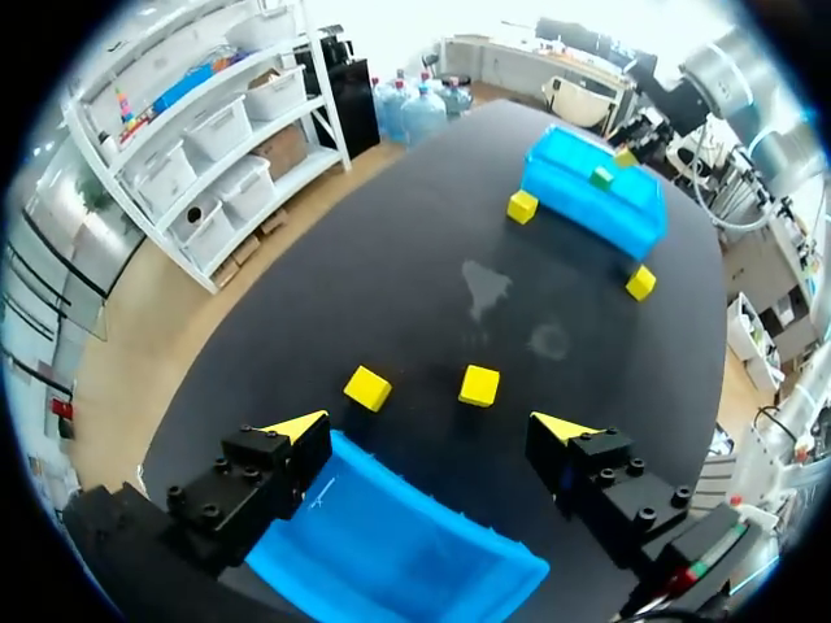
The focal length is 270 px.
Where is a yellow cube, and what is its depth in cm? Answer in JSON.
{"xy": [481, 383], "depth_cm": 23.5}
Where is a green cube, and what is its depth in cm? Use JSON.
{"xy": [601, 178], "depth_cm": 31.3}
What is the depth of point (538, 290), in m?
0.305
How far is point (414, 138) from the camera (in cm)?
147.2
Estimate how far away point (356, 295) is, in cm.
30.7
